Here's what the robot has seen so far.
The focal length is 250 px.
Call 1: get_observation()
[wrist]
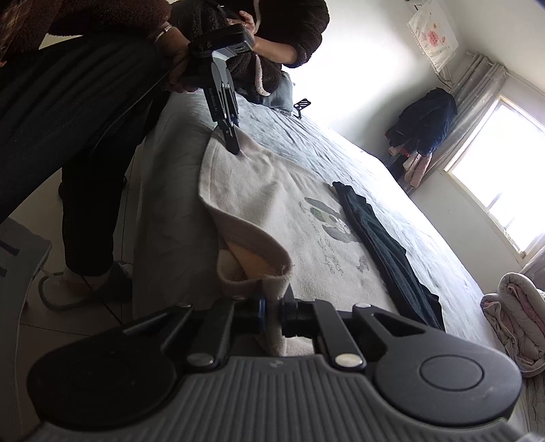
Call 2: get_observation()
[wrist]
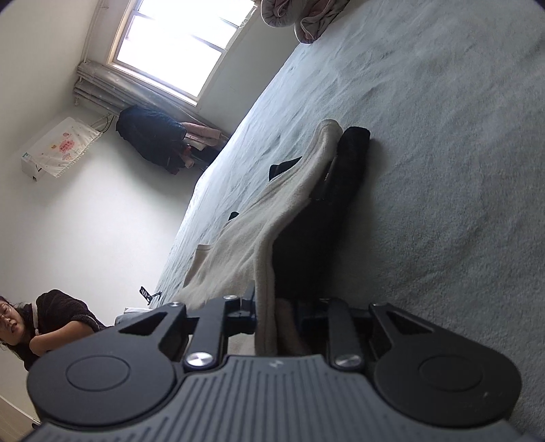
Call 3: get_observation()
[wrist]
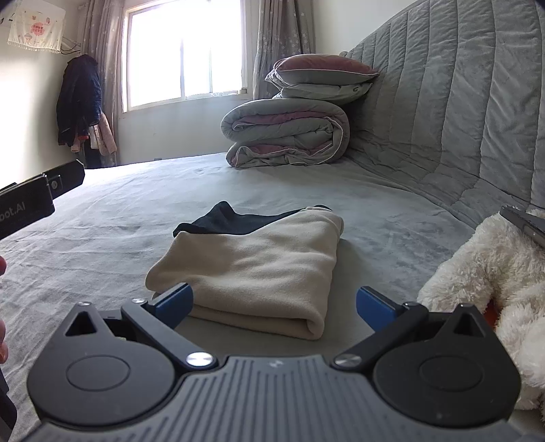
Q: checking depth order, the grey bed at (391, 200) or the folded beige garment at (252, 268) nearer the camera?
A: folded beige garment
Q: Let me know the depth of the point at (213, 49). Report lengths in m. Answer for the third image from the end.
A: 0.28
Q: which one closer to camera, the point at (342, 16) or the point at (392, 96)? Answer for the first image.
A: point at (342, 16)
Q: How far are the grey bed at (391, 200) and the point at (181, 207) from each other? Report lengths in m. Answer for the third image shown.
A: 0.47
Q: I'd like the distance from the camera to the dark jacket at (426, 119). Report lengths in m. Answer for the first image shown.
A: 2.17
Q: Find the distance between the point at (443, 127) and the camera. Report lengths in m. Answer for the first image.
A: 2.11
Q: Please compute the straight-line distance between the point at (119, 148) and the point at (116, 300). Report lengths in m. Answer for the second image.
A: 1.74
